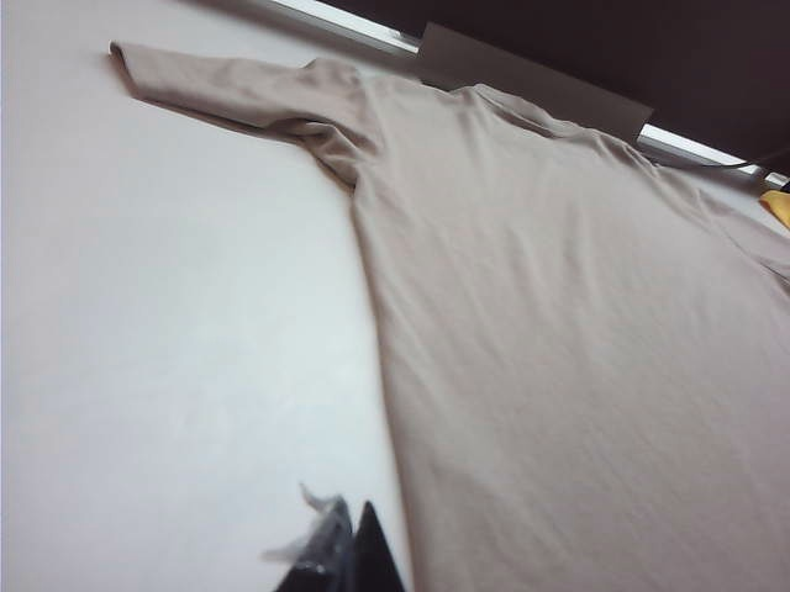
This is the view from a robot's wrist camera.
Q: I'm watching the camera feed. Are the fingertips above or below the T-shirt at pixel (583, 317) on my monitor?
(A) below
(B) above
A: (A) below
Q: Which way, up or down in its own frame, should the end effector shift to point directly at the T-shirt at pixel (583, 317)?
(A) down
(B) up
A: (A) down
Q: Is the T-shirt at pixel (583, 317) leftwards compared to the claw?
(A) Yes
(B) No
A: (B) No
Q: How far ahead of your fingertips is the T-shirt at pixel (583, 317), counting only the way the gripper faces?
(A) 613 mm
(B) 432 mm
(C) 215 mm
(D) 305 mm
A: (D) 305 mm
